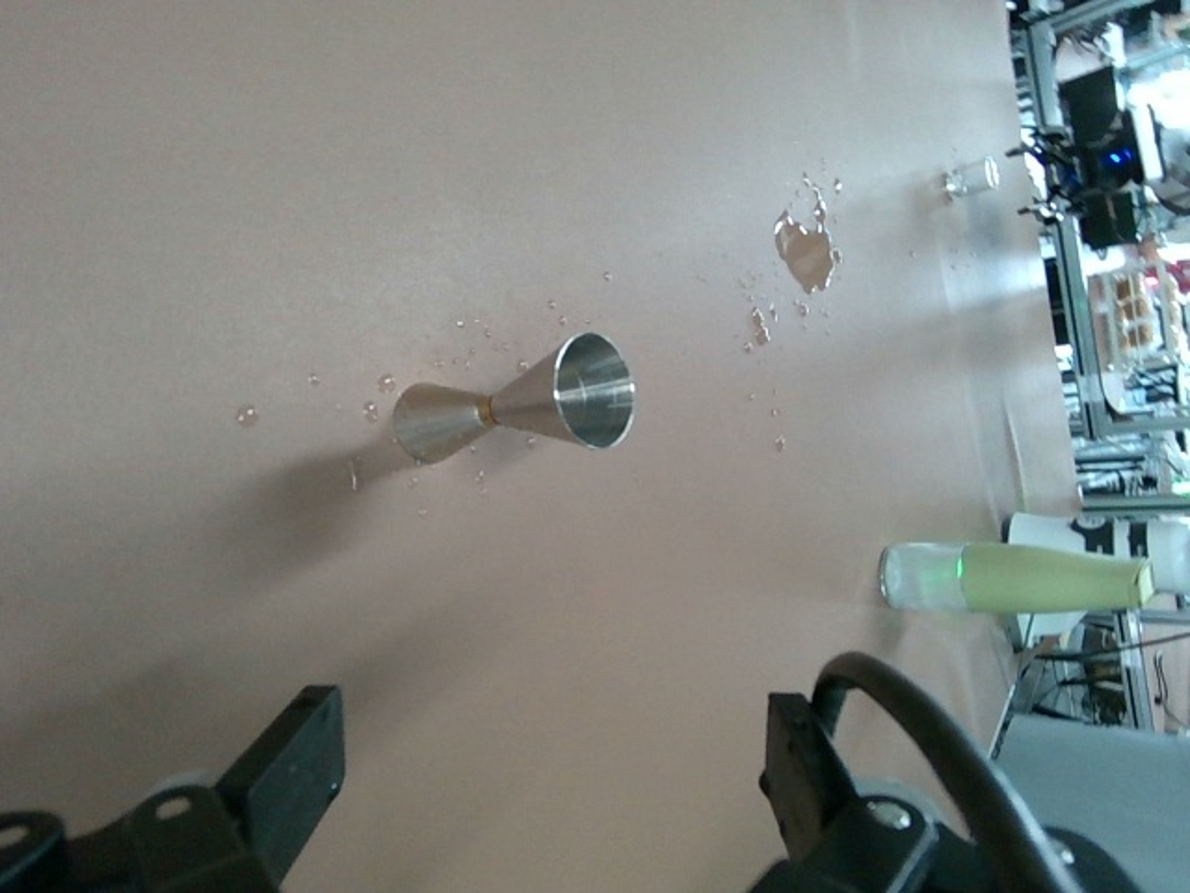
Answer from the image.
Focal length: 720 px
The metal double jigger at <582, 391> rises 11.6 cm from the table.
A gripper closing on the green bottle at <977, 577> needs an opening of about 6.6 cm.
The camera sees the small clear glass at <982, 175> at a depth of 123.1 cm.
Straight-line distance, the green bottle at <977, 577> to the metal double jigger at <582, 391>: 58.8 cm.
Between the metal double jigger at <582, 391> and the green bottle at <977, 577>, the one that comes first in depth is the metal double jigger.
